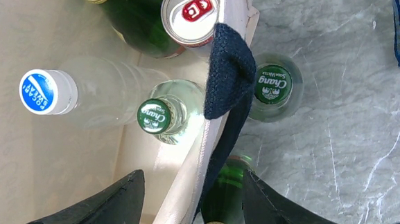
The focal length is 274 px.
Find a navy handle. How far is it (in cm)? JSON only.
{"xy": [228, 69], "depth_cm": 10.2}
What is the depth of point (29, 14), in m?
0.189
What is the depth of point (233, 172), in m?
0.299
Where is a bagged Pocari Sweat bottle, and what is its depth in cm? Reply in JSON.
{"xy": [43, 91], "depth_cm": 17.6}
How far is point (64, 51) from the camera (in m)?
0.238
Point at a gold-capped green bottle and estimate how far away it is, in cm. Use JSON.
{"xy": [218, 214], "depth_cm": 22.9}
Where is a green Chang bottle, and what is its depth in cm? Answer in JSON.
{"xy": [156, 115], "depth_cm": 20.5}
